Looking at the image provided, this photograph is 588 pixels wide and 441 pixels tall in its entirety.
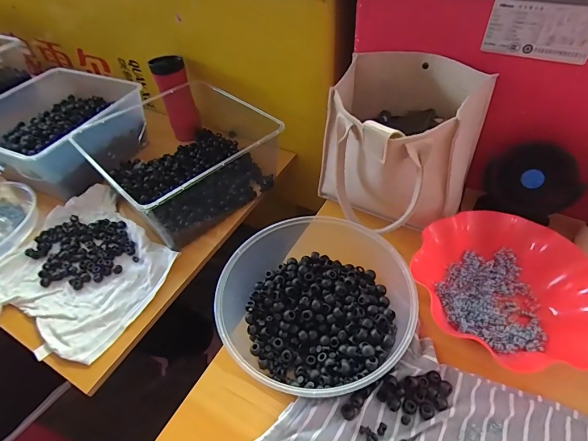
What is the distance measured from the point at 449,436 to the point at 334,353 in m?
0.149

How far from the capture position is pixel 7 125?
0.828 meters

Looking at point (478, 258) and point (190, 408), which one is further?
point (478, 258)

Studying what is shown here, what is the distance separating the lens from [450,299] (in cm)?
47.3

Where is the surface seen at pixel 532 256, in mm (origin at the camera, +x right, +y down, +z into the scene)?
(343, 52, 503)

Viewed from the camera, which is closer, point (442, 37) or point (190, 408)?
point (190, 408)

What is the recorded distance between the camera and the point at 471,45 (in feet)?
1.643

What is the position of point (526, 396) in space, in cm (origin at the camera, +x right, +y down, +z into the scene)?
(26.8, 20.3, 40.3)

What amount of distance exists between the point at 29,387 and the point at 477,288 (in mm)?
774

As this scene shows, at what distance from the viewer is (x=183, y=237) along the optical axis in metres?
0.638

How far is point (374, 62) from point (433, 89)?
10.8 cm

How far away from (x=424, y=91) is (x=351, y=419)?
1.638 ft

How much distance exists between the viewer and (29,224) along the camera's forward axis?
686mm

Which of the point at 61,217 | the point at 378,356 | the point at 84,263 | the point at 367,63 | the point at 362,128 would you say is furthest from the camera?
the point at 61,217

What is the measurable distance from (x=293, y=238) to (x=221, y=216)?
0.183 meters

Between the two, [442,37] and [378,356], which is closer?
[378,356]

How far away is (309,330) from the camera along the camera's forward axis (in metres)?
0.455

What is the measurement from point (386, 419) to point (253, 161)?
556 millimetres

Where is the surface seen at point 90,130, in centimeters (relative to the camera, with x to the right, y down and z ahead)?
(-40.7, -18.0, 69.8)

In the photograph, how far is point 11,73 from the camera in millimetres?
972

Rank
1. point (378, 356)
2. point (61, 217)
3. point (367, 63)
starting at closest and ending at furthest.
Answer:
point (378, 356)
point (367, 63)
point (61, 217)

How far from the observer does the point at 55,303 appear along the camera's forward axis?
575mm

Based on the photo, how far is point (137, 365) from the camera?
2.737 feet
